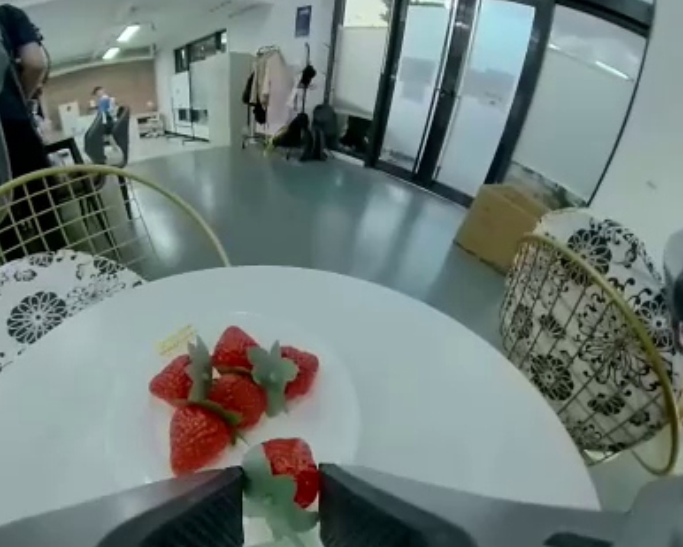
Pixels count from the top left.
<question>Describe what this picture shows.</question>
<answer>A gripper holds a strawberry above a round white table with more strawberries on a plate, in a room with patterned-cushion chairs and glass doors.</answer>
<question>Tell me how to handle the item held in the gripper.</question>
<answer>Gently, without squeezing it hard.</answer>
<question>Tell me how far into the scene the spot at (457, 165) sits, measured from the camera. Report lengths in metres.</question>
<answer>3.04</answer>
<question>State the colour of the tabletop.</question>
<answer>The tabletop is white.</answer>
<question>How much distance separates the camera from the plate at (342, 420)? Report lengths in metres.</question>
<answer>0.14</answer>
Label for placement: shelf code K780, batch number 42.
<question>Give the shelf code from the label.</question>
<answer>K780</answer>
